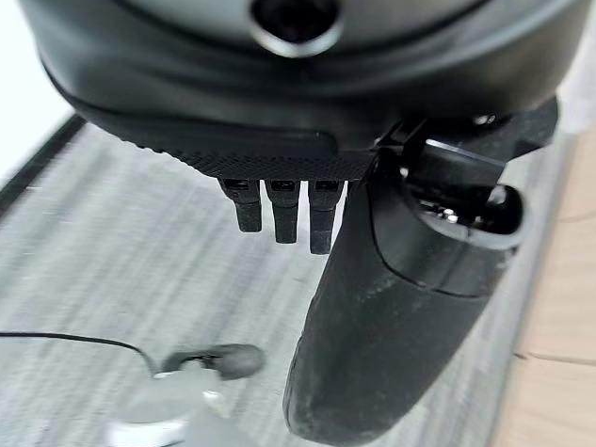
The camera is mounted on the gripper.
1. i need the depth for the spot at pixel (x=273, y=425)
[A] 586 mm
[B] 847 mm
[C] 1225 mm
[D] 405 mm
A
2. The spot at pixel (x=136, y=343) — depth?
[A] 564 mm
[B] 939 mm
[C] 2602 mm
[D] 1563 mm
A
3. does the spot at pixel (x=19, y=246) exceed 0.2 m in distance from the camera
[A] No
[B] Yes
B
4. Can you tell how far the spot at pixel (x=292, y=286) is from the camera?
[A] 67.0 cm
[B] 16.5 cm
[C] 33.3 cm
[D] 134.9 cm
A
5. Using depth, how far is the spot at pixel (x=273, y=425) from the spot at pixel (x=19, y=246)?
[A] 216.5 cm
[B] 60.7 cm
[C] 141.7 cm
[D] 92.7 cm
B
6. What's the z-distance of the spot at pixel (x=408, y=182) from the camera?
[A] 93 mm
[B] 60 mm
B
